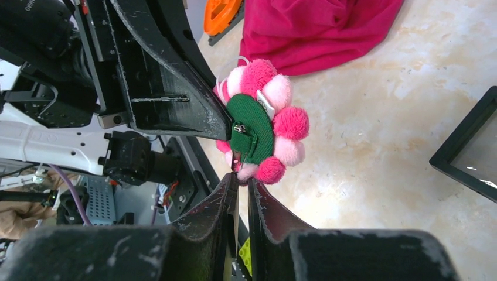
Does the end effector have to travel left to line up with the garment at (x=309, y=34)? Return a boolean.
False
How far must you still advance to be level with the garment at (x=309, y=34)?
211 millimeters
